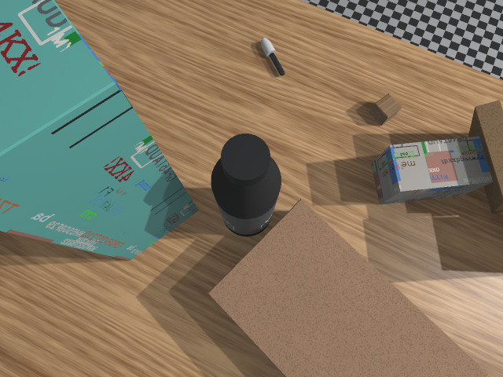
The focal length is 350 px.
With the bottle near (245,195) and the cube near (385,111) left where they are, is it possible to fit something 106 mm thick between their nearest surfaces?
Yes
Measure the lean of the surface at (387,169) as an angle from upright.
0°
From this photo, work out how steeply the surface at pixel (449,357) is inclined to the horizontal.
0°
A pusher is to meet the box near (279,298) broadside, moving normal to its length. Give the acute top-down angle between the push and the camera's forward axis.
45°
